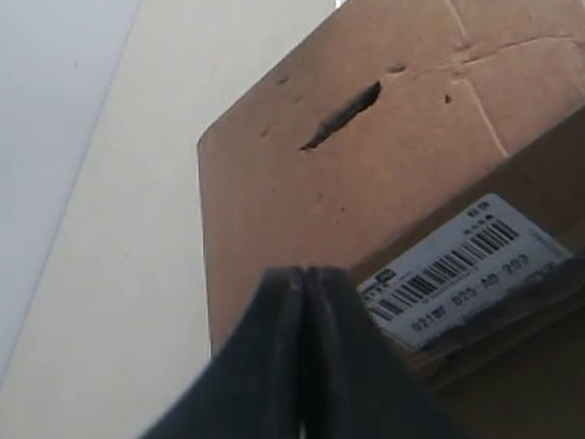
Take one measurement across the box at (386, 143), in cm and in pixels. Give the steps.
True span ≈ 15.8 cm
Endpoints: (298, 46), (540, 311)
Apparent span = sqrt((540 - 298)^2 + (311 - 46)^2) = 359 px
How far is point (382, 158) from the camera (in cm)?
28.1
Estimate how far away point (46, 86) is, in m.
0.76
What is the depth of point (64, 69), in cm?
77.7
